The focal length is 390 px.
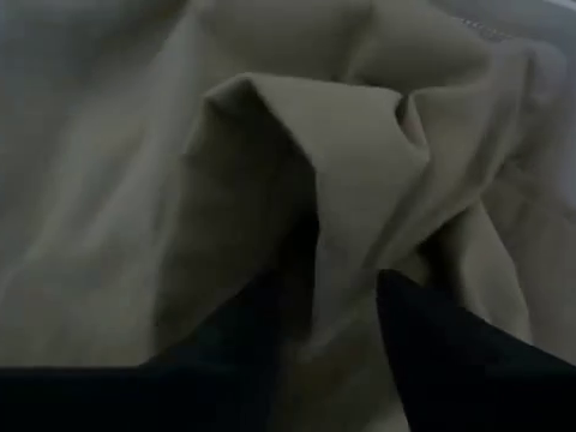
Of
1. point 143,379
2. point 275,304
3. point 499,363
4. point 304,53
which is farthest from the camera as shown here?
point 304,53

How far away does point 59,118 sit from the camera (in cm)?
17.3

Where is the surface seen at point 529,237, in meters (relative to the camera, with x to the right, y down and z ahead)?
(0.108, 0.009, 0.171)

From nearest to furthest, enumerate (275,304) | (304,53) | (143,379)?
(143,379) → (275,304) → (304,53)

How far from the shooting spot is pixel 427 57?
136mm

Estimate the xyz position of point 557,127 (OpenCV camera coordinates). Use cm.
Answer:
(14.4, -4.7, 20.3)

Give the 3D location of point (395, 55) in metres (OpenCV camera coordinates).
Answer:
(0.037, -0.055, 0.133)

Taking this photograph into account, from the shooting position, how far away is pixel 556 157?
7.79 inches

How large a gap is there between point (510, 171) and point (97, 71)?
0.200 meters

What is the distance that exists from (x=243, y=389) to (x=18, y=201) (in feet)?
0.476

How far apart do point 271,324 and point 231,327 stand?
0.016m

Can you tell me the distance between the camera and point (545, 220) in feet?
0.570

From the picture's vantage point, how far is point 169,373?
0.036 metres

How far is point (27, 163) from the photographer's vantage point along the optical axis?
0.542ft

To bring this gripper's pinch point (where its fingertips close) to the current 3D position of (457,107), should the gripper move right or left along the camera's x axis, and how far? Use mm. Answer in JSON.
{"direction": "right", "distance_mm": 46}

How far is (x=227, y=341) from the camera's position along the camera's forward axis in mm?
65

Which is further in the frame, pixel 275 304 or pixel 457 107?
pixel 457 107

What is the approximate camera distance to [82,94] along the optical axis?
0.175m

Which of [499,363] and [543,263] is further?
[543,263]

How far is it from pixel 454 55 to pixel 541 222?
9.0cm

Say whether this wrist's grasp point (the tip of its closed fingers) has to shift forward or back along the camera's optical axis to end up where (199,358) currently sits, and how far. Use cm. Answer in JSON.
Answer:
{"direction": "back", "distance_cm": 4.9}

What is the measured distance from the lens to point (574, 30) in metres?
0.196

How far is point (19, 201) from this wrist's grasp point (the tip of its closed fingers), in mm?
133

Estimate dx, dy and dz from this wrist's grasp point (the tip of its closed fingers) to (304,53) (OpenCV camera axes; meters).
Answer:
(-0.007, -0.076, 0.024)

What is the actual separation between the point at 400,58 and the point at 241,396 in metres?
0.120

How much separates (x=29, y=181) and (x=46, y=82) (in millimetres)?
48
